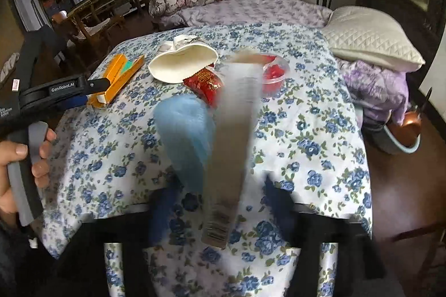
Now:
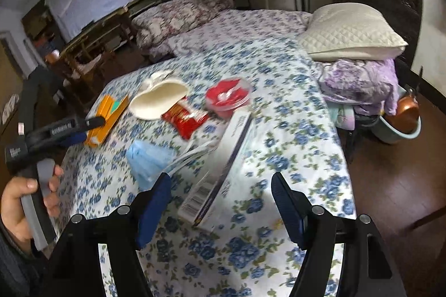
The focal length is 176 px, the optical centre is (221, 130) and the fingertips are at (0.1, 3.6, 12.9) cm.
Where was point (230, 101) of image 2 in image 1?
[267, 76]
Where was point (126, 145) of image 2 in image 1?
[137, 107]
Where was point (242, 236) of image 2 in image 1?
[271, 220]
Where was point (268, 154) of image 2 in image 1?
[300, 136]
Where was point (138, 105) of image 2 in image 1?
[157, 65]
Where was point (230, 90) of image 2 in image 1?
[266, 65]
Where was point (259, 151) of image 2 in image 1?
[290, 133]
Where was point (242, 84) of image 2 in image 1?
[279, 61]
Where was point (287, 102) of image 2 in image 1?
[319, 89]
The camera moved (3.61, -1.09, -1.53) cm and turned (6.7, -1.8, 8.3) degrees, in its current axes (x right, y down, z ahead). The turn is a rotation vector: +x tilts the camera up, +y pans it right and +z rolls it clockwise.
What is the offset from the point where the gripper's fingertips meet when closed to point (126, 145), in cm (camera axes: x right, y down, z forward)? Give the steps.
Match in image 1: (137, 107)
Lens distortion: too large to triangulate
Estimated depth ~ 23.6 cm
Right of the camera ~ -14.3 cm
Down from the camera ~ 2.2 cm
From the fingertips = (right, down, depth) - fingertips = (-14.3, 2.2, 23.6) - (0.1, 3.6, 12.9) = (-14.4, -1.4, 10.7) cm
Between the fingers? no
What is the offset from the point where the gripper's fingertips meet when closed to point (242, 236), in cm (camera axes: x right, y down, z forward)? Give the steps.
Match in image 1: (271, 220)
Lens distortion: too large to triangulate
Estimated depth ~ 12.6 cm
Right of the camera ~ 1.7 cm
Down from the camera ~ 8.8 cm
From the fingertips = (right, down, depth) - fingertips = (1.7, 8.8, 12.6) - (0.1, 3.6, 12.9) = (1.6, 5.2, -0.3) cm
Between the fingers? no
